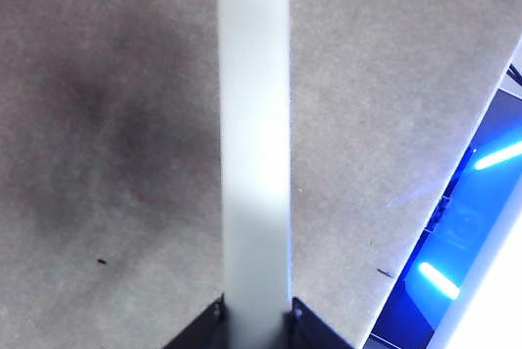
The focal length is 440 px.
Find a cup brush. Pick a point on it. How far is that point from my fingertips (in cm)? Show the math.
Where the fingertips would meet: pixel (257, 312), depth: about 13.3 cm
Cup brush: pixel (255, 183), depth: about 10.8 cm
Ahead = object depth - fingertip depth = 10.8 - 13.3 = -2.5 cm
Right of the fingertips: about 0.0 cm
Down from the fingertips: about -3.6 cm
Straight-line distance = sqrt(ahead^2 + right^2 + down^2) = sqrt((-2.5)^2 + 0.0^2 + (-3.6)^2) = 4.4 cm
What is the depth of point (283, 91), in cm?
10.7
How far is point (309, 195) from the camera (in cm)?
24.0
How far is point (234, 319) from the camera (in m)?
0.114
